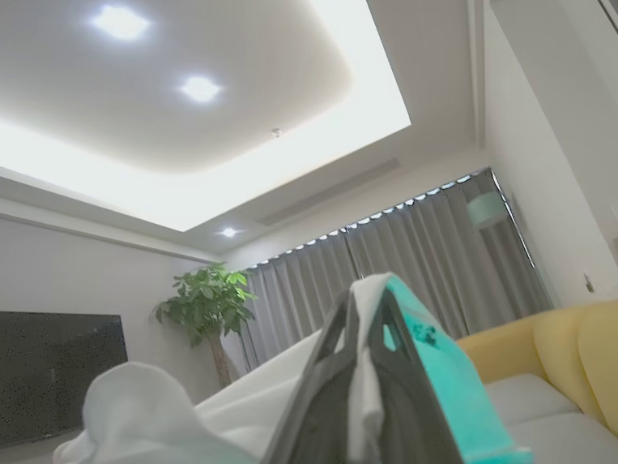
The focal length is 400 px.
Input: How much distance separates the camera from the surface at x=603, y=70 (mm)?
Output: about 1584 mm
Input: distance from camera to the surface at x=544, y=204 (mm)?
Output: about 2202 mm
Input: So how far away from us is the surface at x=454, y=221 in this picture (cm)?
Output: about 357.5 cm
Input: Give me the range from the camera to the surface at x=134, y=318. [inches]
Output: about 123.8 in
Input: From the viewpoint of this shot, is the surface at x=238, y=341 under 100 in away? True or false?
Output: false
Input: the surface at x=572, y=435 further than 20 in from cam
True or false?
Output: true
